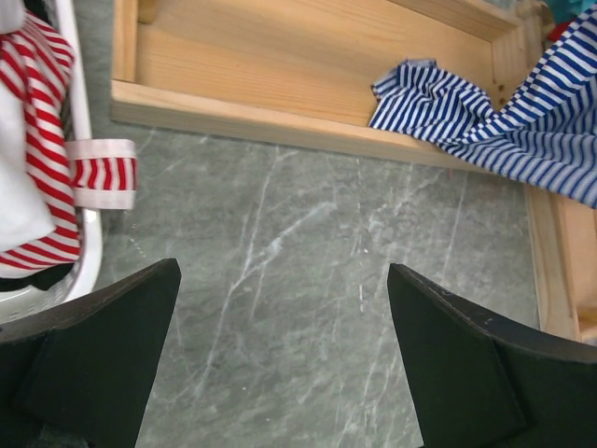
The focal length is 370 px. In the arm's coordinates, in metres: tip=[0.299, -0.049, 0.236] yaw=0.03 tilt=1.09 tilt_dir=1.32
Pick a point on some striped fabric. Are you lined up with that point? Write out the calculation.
Striped fabric: pixel (537, 142)
Spot straight below the gripper: (180, 272)
Gap right in the image ≈ 0.303 m
Gap up in the image ≈ 0.131 m
Image right, in the arm's axes = (cos(yaw), sin(yaw)) = (cos(0.03), sin(0.03)) = (1.000, 0.030)
Image up, in the arm's axes = (-sin(yaw), cos(yaw)) = (-0.030, 1.000)
Move = gap right × image right + gap up × image up = 0.303 × (1.000, 0.030) + 0.131 × (-0.030, 1.000) = (0.299, 0.140) m
Goal = tip + move = (0.299, -0.049) + (0.299, 0.140) = (0.598, 0.091) m
Length of the move = √(0.299² + 0.140²) = 0.330 m
Lined up (within 0.02 m)? 0.330 ≥ 0.02, so no
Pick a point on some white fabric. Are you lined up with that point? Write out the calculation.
White fabric: pixel (25, 218)
Spot straight below the gripper: (180, 272)
Gap right in the image ≈ -0.100 m
Gap up in the image ≈ 0.023 m
Image right, in the arm's axes = (cos(yaw), sin(yaw)) = (cos(0.03), sin(0.03)) = (1.000, 0.030)
Image up, in the arm's axes = (-sin(yaw), cos(yaw)) = (-0.030, 1.000)
Move = gap right × image right + gap up × image up = -0.100 × (1.000, 0.030) + 0.023 × (-0.030, 1.000) = (-0.101, 0.020) m
Goal = tip + move = (0.299, -0.049) + (-0.101, 0.020) = (0.198, -0.029) m
Length of the move = √((-0.101)² + 0.020²) = 0.103 m
Lined up (within 0.02 m)? 0.103 ≥ 0.02, so no
